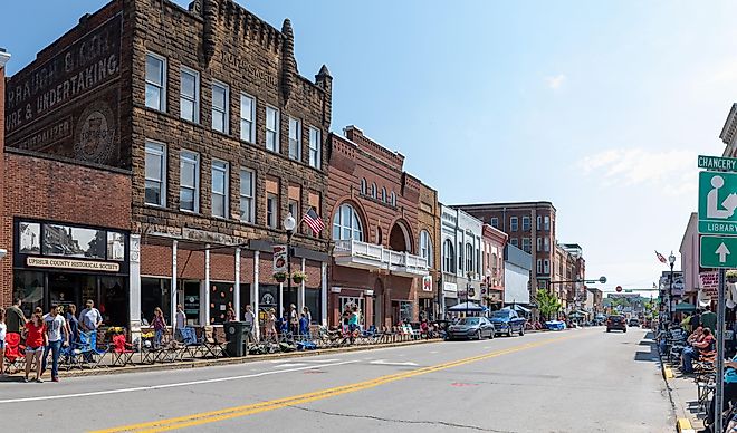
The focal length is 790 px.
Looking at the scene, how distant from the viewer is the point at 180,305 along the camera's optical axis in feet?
94.7

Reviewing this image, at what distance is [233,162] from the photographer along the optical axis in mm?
32844

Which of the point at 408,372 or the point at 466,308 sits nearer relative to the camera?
the point at 408,372

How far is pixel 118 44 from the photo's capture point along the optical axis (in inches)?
1105

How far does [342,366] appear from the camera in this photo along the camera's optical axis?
22344 mm

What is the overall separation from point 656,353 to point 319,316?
15882 millimetres

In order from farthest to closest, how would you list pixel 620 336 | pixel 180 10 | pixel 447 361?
pixel 620 336
pixel 180 10
pixel 447 361

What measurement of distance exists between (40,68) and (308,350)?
53.8 feet

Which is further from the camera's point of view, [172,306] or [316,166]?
[316,166]

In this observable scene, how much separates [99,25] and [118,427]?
71.7 ft

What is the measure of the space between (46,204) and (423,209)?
1343 inches

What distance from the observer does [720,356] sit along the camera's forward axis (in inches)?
348

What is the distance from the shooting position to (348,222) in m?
43.8

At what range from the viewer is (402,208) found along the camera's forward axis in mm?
50938

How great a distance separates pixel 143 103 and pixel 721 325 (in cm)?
2318

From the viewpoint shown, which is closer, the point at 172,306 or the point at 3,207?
the point at 3,207

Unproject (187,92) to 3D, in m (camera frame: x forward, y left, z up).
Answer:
(30.52, 7.05, 4.84)

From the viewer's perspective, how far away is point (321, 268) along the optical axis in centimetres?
3947

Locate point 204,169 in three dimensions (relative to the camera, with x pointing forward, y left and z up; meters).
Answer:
(30.98, 6.45, 1.87)

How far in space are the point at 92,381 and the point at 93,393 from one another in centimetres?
302

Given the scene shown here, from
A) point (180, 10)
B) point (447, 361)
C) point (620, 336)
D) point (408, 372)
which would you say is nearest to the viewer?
point (408, 372)

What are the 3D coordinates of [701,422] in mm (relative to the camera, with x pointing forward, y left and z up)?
(12555, -5329, -3294)

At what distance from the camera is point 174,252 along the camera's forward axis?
28.9m
